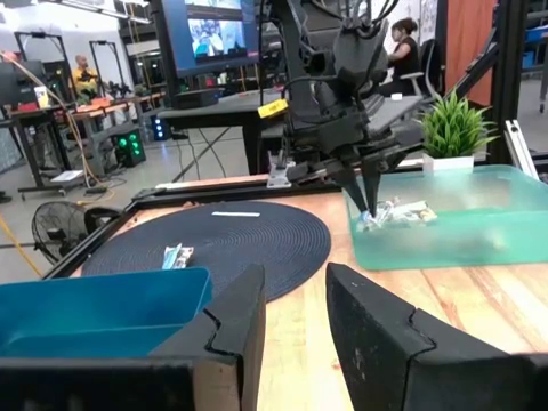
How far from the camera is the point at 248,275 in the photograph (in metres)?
0.10

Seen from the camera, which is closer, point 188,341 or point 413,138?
point 188,341

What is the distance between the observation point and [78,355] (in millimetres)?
378

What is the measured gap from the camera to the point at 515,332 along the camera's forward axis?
1.125ft

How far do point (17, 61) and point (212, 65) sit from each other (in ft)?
11.88

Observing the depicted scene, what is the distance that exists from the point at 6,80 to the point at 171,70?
11.338 feet

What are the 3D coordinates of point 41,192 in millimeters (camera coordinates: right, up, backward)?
(-2479, 140, -3818)

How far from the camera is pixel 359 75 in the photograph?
422 millimetres

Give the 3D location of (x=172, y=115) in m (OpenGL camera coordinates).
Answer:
(-0.346, 0.307, -1.254)

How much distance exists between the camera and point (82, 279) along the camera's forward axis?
39.0cm

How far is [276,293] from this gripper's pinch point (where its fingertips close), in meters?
0.34

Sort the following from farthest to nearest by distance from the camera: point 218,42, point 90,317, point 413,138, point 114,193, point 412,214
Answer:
point 114,193 → point 218,42 → point 412,214 → point 413,138 → point 90,317

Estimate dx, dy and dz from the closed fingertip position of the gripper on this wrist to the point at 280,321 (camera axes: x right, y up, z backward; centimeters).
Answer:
(0.1, -10.4, -28.6)

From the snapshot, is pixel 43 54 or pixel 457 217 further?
pixel 43 54

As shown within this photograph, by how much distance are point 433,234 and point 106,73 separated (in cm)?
483.8

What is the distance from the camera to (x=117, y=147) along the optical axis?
4.26 m

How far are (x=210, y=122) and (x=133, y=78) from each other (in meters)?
3.86

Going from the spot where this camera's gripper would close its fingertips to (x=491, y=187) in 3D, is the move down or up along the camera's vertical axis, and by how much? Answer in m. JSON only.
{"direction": "up", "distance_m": 0.047}

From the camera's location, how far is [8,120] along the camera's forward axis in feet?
11.10

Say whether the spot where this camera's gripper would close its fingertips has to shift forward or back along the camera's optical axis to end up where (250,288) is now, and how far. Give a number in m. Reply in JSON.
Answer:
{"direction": "back", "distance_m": 0.024}

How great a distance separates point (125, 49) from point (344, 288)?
5185 millimetres

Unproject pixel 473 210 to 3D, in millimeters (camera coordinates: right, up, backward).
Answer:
(306, -8, -577)

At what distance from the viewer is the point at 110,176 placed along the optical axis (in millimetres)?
4078

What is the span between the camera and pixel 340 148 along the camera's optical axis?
0.47 metres

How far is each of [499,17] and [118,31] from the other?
4.96 m

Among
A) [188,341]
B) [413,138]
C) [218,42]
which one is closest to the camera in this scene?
[188,341]
